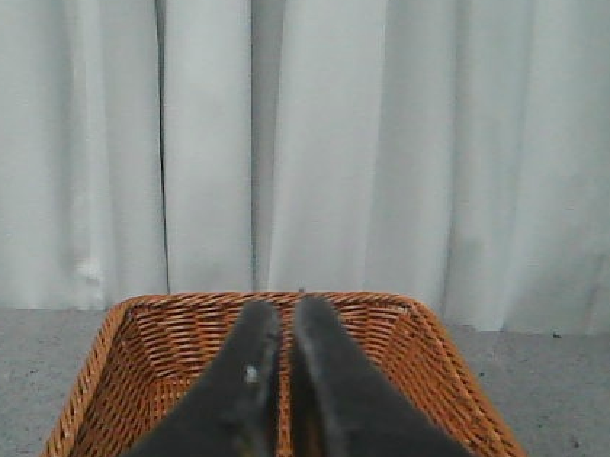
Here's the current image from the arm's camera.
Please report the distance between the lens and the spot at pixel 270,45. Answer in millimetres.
Around 638 millimetres.
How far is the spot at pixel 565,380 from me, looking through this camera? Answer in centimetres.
I'd say 61 centimetres.
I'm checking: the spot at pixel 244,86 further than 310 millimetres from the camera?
Yes.
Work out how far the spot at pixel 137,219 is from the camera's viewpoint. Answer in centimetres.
Close to 66 centimetres.
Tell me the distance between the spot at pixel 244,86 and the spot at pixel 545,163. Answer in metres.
Roughly 0.27 metres.
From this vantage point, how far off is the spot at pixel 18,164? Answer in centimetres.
Approximately 65 centimetres.
